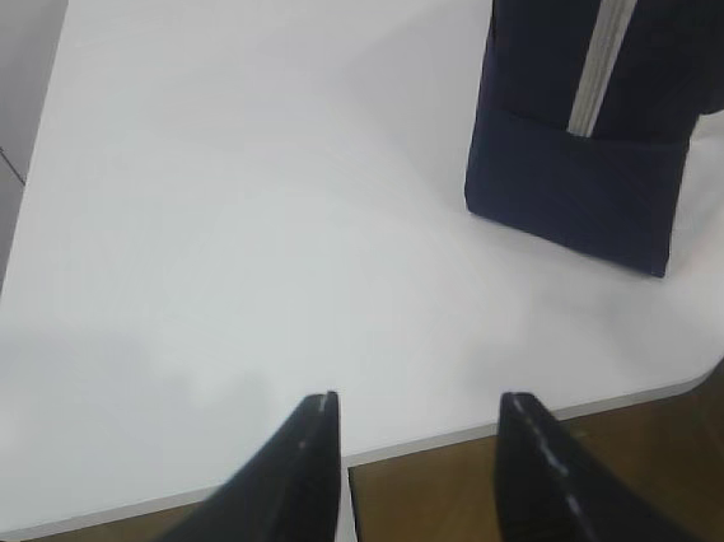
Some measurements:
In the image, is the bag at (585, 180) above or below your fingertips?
In the image, the bag at (585, 180) is above the fingertips.
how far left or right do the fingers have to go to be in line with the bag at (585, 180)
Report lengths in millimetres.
That's 102 millimetres to the right.
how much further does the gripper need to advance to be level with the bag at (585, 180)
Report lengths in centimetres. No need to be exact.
Around 27 centimetres forward.
